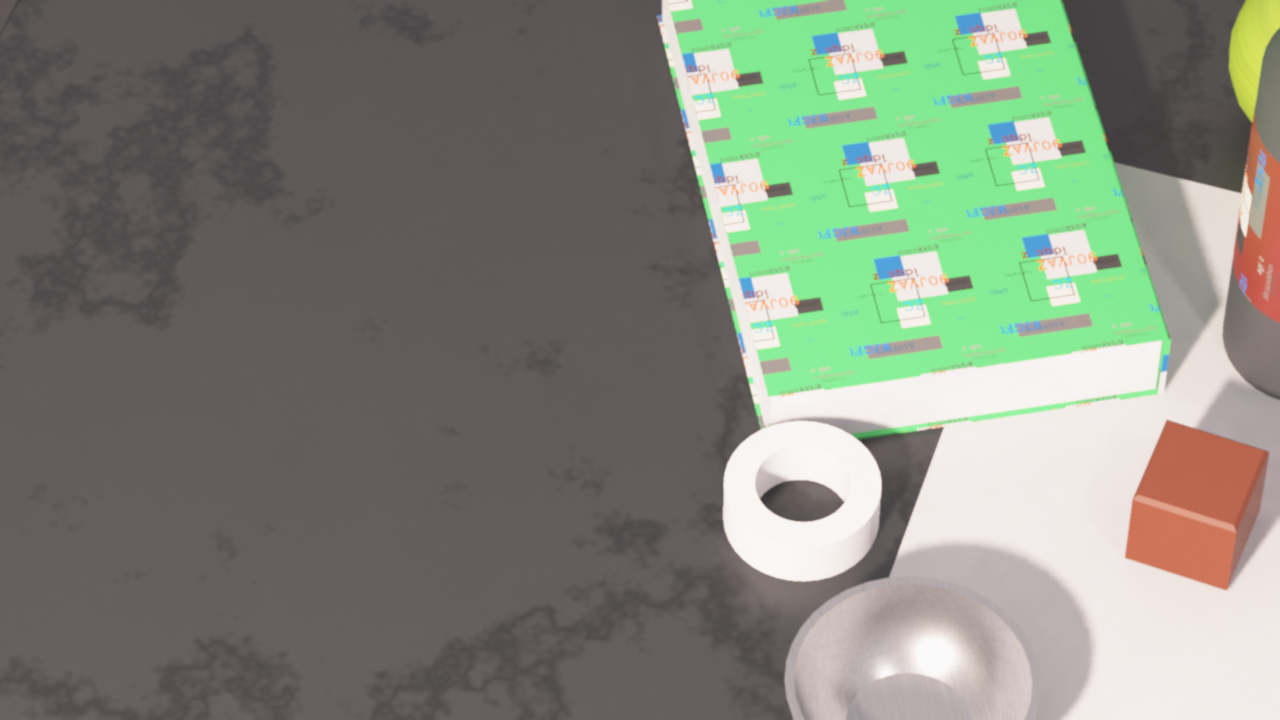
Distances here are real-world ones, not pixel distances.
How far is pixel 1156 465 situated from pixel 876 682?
0.118 m

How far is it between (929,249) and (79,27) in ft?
1.089

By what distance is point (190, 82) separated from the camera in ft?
5.747

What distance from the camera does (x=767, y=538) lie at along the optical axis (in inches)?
63.08

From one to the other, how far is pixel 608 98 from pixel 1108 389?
219 millimetres

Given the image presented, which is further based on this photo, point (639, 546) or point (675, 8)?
point (675, 8)

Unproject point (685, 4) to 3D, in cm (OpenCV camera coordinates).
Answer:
(1.6, -12.7, 173.2)

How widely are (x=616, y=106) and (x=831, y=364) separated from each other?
0.163 m

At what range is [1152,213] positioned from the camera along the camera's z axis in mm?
1712

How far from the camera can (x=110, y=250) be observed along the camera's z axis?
1703 mm

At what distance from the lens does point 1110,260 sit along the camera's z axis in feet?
5.444

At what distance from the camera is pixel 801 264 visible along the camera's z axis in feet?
5.441

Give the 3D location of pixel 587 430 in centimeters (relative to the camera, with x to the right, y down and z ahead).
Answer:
(-1.8, 2.4, 165.4)

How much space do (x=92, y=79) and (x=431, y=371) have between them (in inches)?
7.24

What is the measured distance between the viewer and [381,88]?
1.750 meters

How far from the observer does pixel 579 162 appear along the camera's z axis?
68.03 inches

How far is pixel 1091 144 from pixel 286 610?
12.90 inches

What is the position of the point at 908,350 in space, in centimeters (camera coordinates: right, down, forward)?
(9.0, -0.3, 163.5)

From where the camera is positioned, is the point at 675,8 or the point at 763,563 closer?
the point at 763,563

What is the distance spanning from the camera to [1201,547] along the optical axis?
1.597 m
